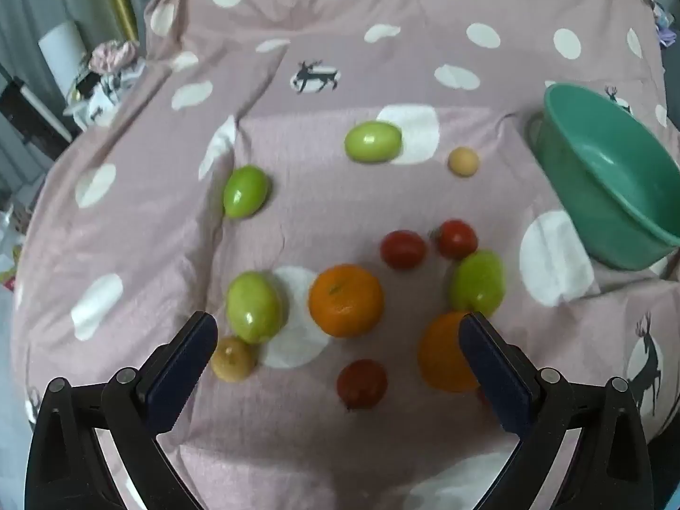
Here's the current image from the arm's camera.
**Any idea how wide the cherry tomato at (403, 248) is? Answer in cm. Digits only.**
3.1

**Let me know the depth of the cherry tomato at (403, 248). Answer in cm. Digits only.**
18.7

